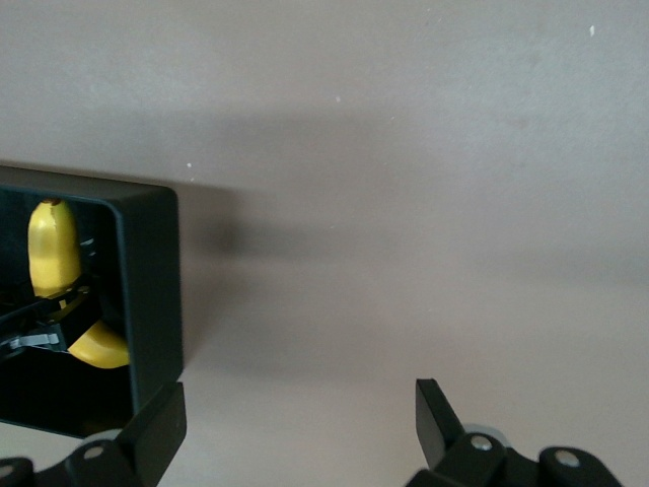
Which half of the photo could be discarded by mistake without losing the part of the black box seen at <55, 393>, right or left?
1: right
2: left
1: right
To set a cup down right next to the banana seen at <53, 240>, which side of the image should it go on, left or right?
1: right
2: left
2: left
